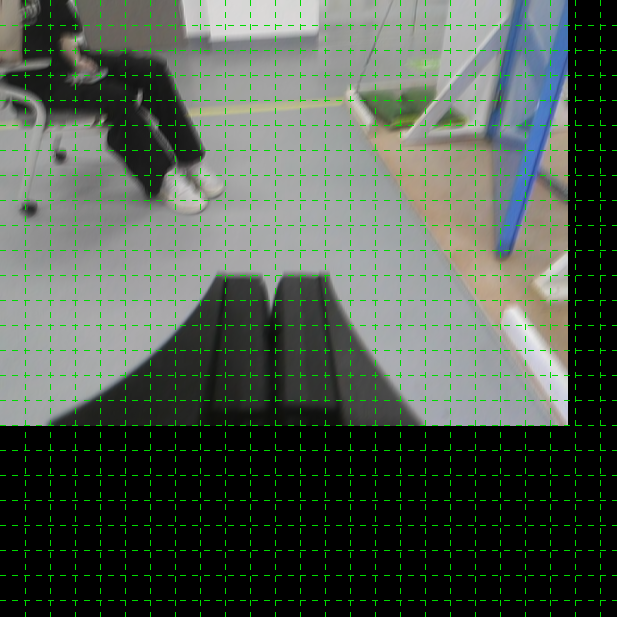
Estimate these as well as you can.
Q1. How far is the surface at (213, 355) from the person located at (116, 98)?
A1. 1.62 m

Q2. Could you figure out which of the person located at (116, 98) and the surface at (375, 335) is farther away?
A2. the person located at (116, 98)

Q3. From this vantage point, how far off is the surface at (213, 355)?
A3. 0.10 m

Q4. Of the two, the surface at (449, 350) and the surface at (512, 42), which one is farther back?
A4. the surface at (512, 42)

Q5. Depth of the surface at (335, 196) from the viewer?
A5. 1.84 m

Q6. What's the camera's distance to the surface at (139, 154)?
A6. 1.69 m

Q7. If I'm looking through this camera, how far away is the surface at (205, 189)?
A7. 1.90 m

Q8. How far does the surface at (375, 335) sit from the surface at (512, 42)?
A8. 1.47 m

